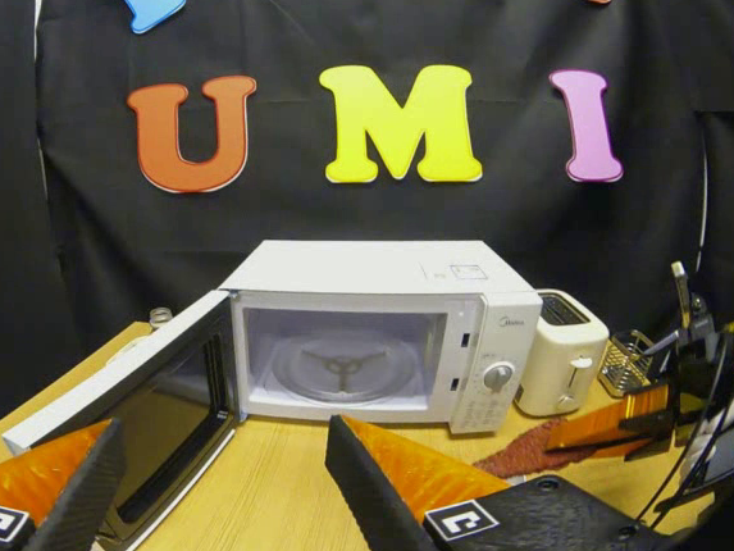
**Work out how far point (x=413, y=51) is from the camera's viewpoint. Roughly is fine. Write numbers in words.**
eighty centimetres

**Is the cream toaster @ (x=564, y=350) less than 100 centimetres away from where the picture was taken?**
yes

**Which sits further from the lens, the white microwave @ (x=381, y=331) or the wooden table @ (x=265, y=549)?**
the white microwave

